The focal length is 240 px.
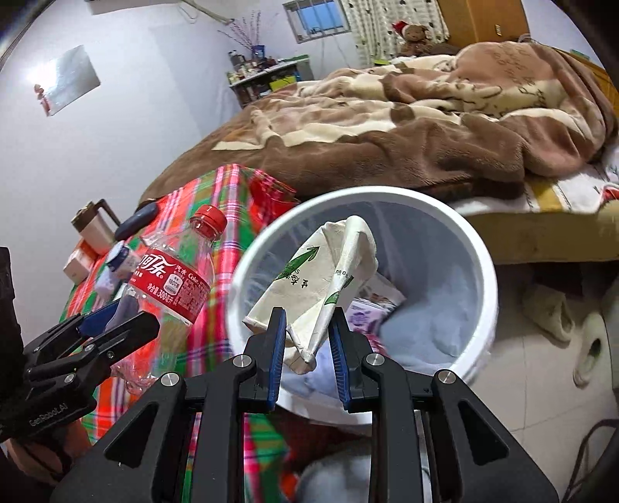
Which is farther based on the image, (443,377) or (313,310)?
(313,310)

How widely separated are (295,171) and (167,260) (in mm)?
373

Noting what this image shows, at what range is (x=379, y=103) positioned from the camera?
0.647m

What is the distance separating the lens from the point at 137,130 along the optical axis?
1065 mm

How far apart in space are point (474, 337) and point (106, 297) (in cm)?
46.7

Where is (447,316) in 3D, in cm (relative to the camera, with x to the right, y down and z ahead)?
(14.1, 5.9, 19.7)

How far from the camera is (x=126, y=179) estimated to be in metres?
1.053

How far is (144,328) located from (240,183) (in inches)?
14.47

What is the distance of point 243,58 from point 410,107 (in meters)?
2.278

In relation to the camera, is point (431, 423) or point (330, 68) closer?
point (431, 423)

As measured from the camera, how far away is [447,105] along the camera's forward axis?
534mm

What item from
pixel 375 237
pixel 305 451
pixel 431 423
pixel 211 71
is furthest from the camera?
pixel 211 71

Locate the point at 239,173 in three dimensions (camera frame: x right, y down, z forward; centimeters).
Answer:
(-13.1, -17.0, 45.7)

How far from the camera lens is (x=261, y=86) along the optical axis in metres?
1.905

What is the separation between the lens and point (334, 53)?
1.717 m

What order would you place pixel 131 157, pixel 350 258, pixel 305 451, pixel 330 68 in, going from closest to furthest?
pixel 350 258, pixel 305 451, pixel 131 157, pixel 330 68

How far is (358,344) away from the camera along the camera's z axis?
8.7cm

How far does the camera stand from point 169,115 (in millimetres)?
1271

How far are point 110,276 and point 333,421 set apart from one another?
37.9 centimetres

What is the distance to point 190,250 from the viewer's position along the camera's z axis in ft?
0.514

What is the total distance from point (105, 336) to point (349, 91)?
3.419 feet

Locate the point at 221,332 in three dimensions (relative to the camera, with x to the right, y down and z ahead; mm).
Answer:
(-75, 70, 203)
